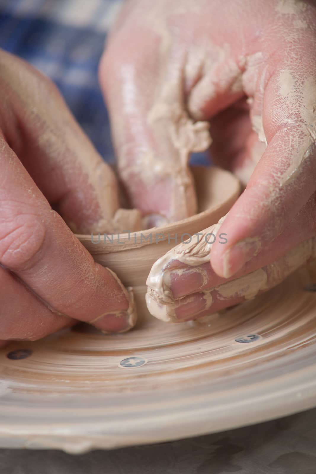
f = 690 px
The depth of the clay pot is 335 mm.
